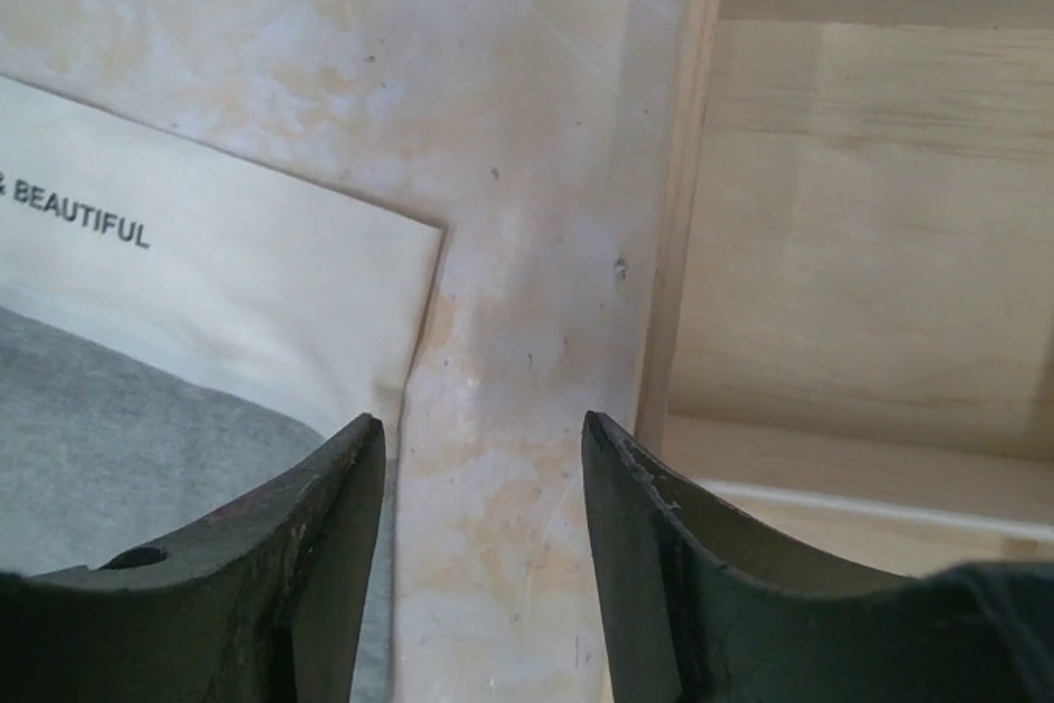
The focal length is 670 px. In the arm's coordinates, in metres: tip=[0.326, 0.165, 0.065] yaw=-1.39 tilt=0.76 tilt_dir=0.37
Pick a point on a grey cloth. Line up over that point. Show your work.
Grey cloth: at (36, 453)
Going straight down, the gripper lands at: (517, 382)
Gap right in the image ≈ -0.172 m
Gap up in the image ≈ -0.034 m
Image right, in the arm's axes = (cos(yaw), sin(yaw)) = (cos(-1.39), sin(-1.39)) = (0.180, -0.984)
Image up, in the arm's axes = (-sin(yaw), cos(yaw)) = (0.984, 0.180)
Move = gap right × image right + gap up × image up = -0.172 × (0.180, -0.984) + (-0.034) × (0.984, 0.180) = (-0.064, 0.163) m
Goal = tip + move = (0.326, 0.165) + (-0.064, 0.163) = (0.262, 0.328) m
Length of the move = √((-0.064)² + 0.163²) = 0.175 m
Lined up before moving (within 0.02 m)? 0.175 ≥ 0.02, so no
